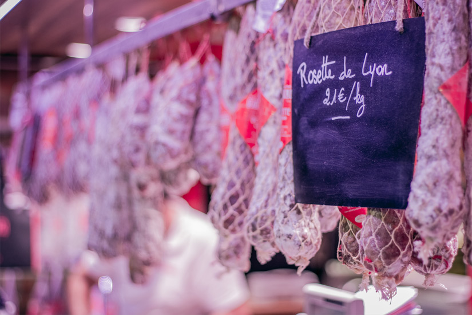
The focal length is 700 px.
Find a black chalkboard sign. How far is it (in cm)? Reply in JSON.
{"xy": [357, 114], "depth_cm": 108.0}
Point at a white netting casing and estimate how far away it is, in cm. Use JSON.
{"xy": [236, 152], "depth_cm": 132.4}
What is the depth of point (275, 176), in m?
1.23
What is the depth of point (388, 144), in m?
1.04
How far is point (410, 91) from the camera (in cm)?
102.7
